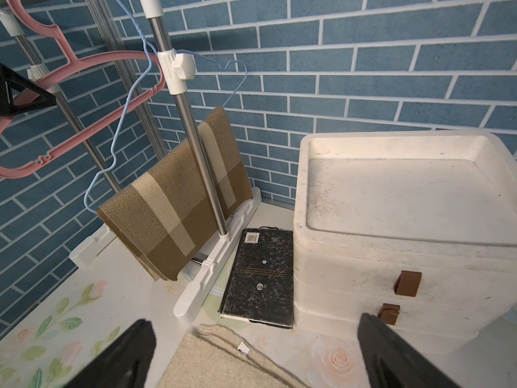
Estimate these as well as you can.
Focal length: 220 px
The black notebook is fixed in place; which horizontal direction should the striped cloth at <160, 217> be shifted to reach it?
right
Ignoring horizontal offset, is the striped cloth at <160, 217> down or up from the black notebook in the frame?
up
